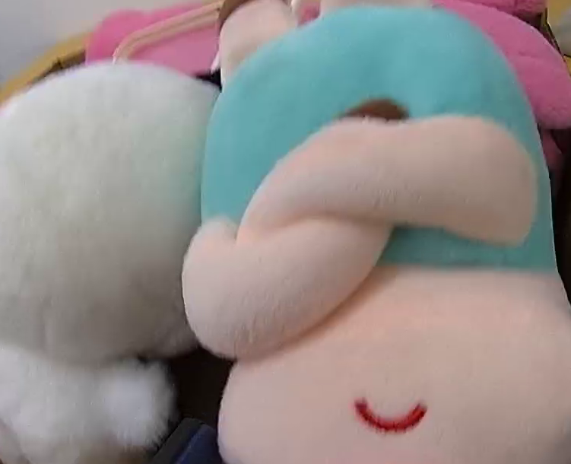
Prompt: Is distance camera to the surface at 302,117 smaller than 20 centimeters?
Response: yes

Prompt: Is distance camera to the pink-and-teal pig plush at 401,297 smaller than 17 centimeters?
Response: yes

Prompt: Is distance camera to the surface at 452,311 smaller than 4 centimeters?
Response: no

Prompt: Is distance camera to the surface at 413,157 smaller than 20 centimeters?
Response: yes

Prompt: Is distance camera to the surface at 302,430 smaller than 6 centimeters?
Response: no

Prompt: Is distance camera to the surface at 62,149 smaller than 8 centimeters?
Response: no

